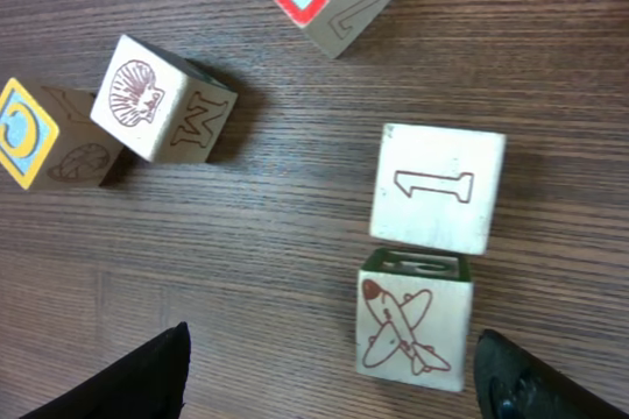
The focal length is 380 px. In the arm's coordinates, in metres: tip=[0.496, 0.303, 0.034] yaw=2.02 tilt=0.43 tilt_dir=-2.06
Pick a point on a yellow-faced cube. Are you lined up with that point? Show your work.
Yellow-faced cube: at (27, 133)
Going straight down, the gripper lands at: (362, 297)
Error right in the picture ≈ -0.114 m
Error up in the picture ≈ 0.058 m
Picture right, in the arm's axes = (cos(yaw), sin(yaw)) = (cos(2.02), sin(2.02)) = (-0.434, 0.901)
Picture up, in the arm's axes = (-sin(yaw), cos(yaw)) = (-0.901, -0.434)
Move = error right × picture right + error up × picture up = -0.114 × (-0.434, 0.901) + 0.058 × (-0.901, -0.434) = (-0.003, -0.128) m
Goal = tip + move = (0.496, 0.303) + (-0.003, -0.128) = (0.493, 0.175) m
Distance to move = √((-0.003)² + (-0.128)²) = 0.128 m
Lined up (within 0.02 m)? 0.128 ≥ 0.02, so no
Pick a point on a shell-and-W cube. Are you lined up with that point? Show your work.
Shell-and-W cube: at (162, 99)
Going straight down, the gripper lands at: (362, 297)
Error right in the picture ≈ -0.057 m
Error up in the picture ≈ 0.066 m
Picture right, in the arm's axes = (cos(yaw), sin(yaw)) = (cos(2.02), sin(2.02)) = (-0.434, 0.901)
Picture up, in the arm's axes = (-sin(yaw), cos(yaw)) = (-0.901, -0.434)
Move = error right × picture right + error up × picture up = -0.057 × (-0.434, 0.901) + 0.066 × (-0.901, -0.434) = (-0.035, -0.080) m
Goal = tip + move = (0.496, 0.303) + (-0.035, -0.080) = (0.461, 0.223) m
Distance to move = √((-0.035)² + (-0.080)²) = 0.087 m
Lined up (within 0.02 m)? 0.087 ≥ 0.02, so no
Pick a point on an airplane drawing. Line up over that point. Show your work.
Airplane drawing: at (401, 321)
Going straight down, the gripper lands at: (362, 297)
Error right in the picture ≈ 0.016 m
Error up in the picture ≈ 0.006 m, ignoring height (the point only appears below the landing spot because of the viewpoint)
Picture right, in the arm's axes = (cos(yaw), sin(yaw)) = (cos(2.02), sin(2.02)) = (-0.434, 0.901)
Picture up, in the arm's axes = (-sin(yaw), cos(yaw)) = (-0.901, -0.434)
Move = error right × picture right + error up × picture up = 0.016 × (-0.434, 0.901) + 0.006 × (-0.901, -0.434) = (-0.012, 0.012) m
Goal = tip + move = (0.496, 0.303) + (-0.012, 0.012) = (0.484, 0.315) m
Distance to move = √((-0.012)² + 0.012²) = 0.017 m
Lined up already (within 0.02 m)? 0.017 < 0.02, so yes
